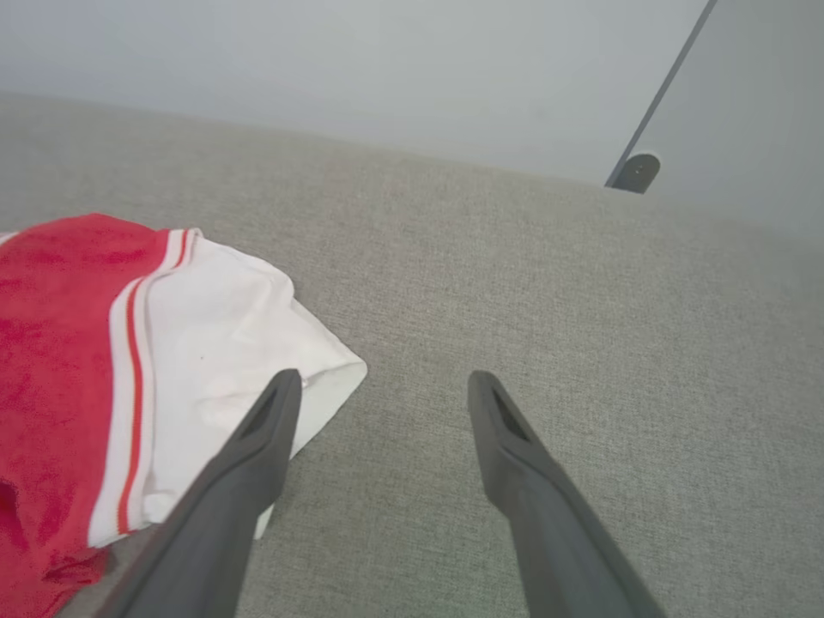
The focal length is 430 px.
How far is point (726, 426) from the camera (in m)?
0.214
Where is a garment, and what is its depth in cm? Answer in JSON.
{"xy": [57, 353], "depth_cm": 19.1}
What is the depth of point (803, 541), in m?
0.186
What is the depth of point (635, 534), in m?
0.181
